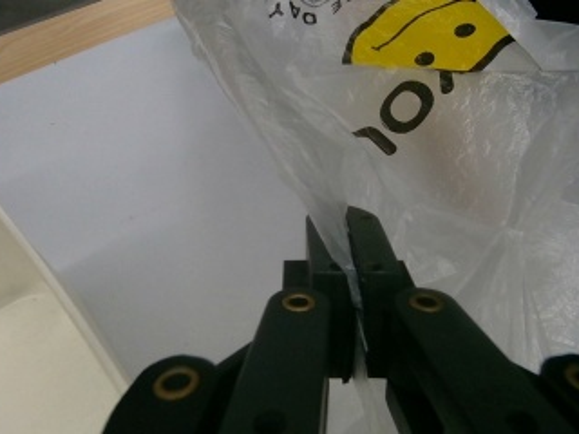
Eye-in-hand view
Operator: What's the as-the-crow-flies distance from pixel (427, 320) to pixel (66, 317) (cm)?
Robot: about 21.2cm
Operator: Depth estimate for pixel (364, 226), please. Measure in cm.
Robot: about 10.8cm
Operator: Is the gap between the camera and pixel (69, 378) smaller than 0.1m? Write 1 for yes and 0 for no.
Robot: 0
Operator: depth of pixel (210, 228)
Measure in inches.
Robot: about 10.0in
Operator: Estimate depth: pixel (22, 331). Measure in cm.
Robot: about 21.3cm
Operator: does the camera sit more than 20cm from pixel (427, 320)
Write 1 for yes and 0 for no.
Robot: 0
